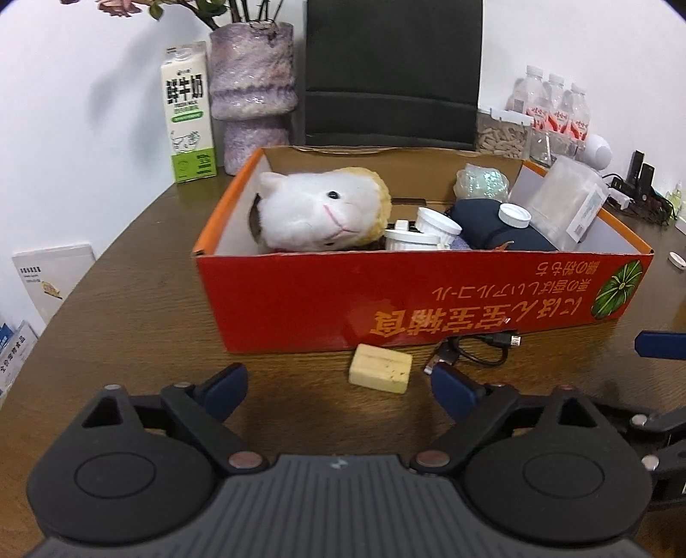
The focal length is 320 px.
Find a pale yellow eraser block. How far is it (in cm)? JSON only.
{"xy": [377, 368], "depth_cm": 16.5}
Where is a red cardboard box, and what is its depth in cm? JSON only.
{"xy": [272, 303], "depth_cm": 15.8}
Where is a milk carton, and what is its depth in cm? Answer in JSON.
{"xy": [184, 68], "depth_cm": 35.6}
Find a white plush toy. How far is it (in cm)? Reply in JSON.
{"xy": [308, 212], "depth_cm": 16.9}
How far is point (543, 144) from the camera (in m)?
0.433
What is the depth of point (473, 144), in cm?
43.2
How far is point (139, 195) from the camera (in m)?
0.569
